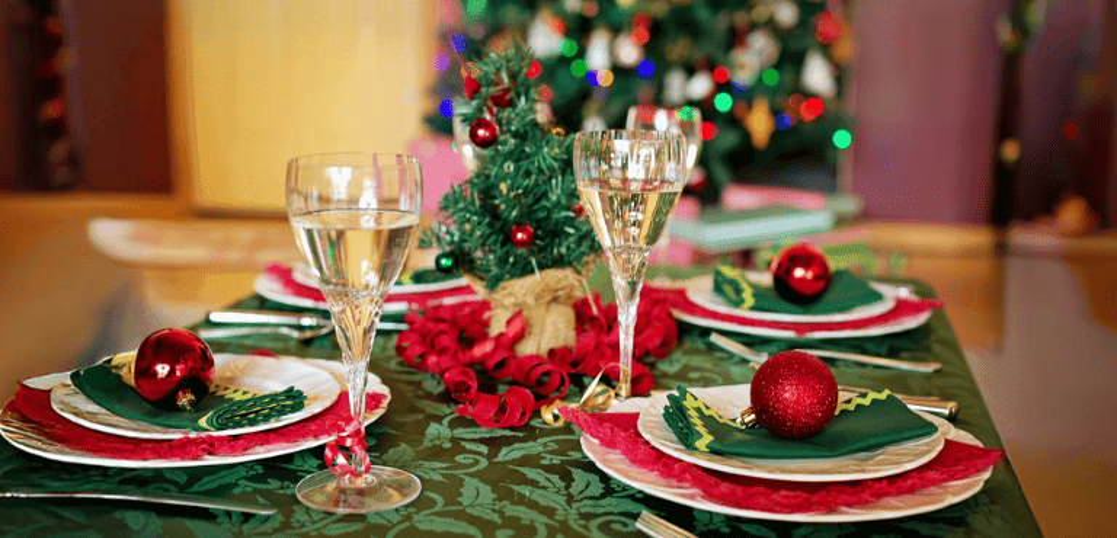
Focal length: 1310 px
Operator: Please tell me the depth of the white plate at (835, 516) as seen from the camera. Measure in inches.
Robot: Looks like 29.9 inches.
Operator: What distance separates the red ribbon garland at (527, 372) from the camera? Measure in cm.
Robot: 106.8 centimetres from the camera.
